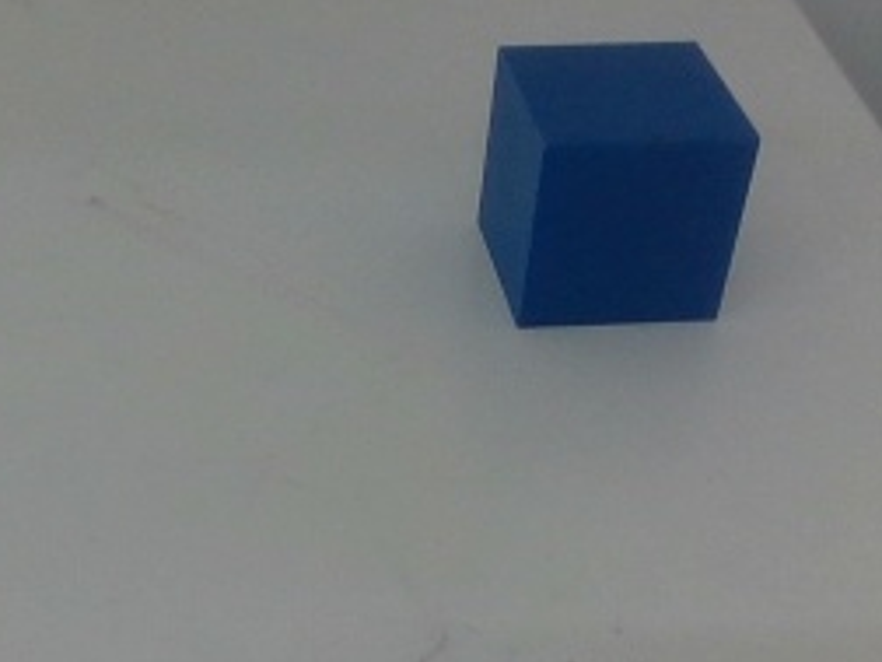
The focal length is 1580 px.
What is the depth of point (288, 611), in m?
0.310
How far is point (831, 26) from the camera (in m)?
0.641
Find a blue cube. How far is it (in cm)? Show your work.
Position in the image: (617, 173)
Opposite edges: (619, 47), (619, 320)
Size in pixels = 320 − 47 = 273 px
True size ≈ 6.6 cm
Distance from the camera = focal length × true size ÷ size in pixels = 1580 × 6.6 ÷ 273 = 38.2 cm
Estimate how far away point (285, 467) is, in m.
0.344
